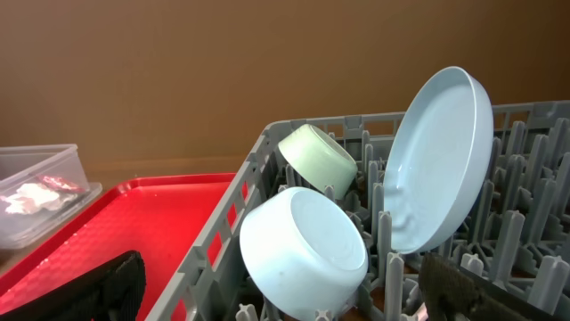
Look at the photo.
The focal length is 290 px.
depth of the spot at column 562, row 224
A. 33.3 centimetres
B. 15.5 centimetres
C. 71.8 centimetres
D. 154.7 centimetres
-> A
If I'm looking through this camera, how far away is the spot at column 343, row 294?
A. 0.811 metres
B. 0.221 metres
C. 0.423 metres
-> B
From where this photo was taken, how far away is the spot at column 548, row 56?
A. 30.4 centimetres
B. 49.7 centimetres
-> B
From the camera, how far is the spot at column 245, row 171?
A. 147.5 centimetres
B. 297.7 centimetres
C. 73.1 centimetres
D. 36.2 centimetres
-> D
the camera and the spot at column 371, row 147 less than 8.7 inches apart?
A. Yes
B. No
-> B
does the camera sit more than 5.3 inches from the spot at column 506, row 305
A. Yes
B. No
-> B
